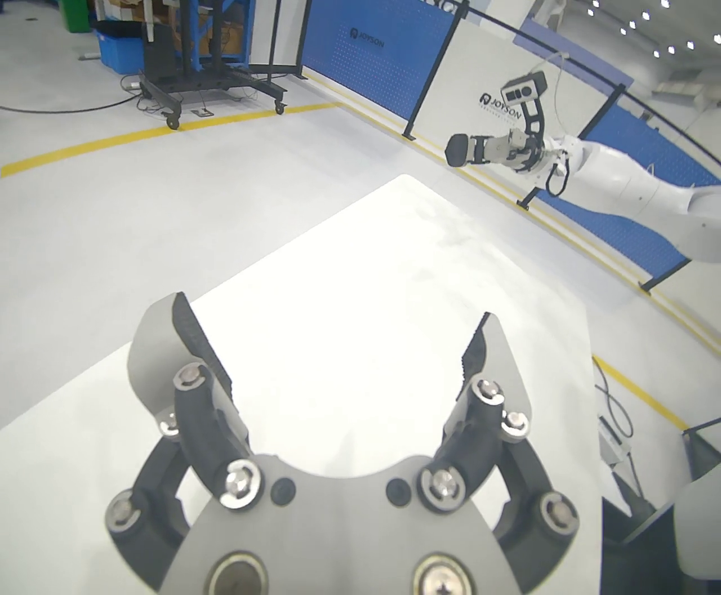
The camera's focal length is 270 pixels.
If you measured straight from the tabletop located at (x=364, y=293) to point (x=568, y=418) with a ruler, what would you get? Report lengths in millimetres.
Looks like 390 millimetres.

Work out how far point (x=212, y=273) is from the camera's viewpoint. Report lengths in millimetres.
It's roughly 1093 millimetres from the lens.

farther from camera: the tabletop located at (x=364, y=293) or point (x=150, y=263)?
Point (x=150, y=263), it's more distant.

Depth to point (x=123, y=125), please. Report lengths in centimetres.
Roughly 150.5 centimetres.

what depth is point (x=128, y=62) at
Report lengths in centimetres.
The camera is 185.8 centimetres from point (x=128, y=62).

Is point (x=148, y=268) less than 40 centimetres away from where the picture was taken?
no

